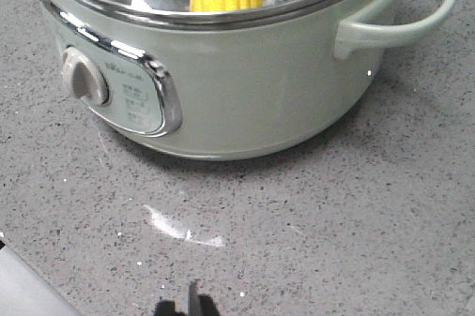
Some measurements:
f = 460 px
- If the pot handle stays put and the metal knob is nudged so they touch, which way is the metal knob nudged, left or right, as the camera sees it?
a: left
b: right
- b
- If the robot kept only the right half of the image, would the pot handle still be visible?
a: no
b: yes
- b
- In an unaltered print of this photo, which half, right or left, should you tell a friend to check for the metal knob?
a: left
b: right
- a
